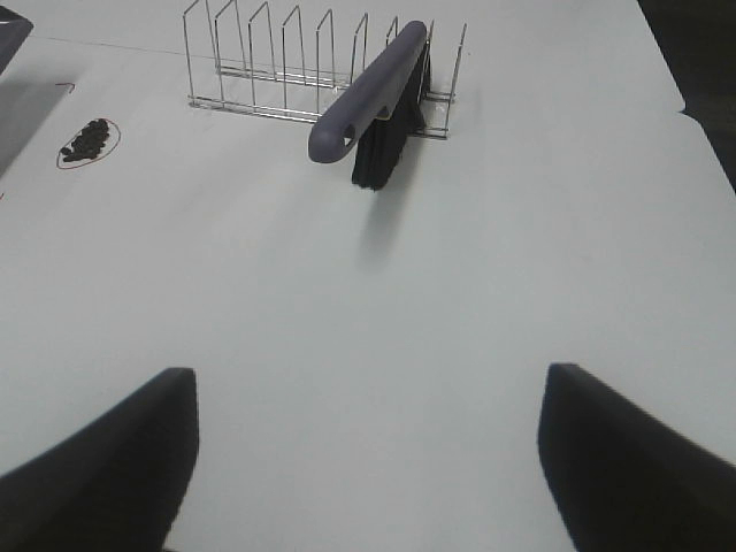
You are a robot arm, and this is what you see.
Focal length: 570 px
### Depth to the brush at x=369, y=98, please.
It's roughly 45.1 centimetres from the lens.

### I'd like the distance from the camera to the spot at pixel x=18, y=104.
It's about 63.9 centimetres away.

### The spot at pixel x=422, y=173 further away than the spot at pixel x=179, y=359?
yes

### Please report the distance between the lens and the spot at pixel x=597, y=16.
Depth: 88.2 centimetres.

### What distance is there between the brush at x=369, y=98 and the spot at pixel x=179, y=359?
Close to 24.4 centimetres.

